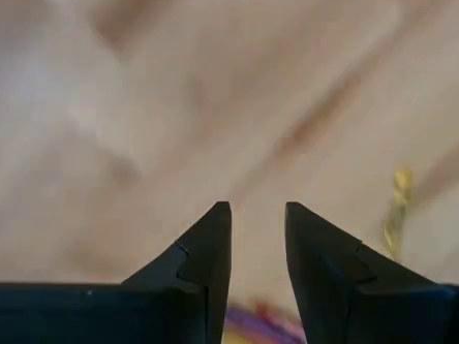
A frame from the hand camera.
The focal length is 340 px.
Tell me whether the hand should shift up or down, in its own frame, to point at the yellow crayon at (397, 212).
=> down
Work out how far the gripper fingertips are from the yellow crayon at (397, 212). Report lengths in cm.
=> 15.9 centimeters
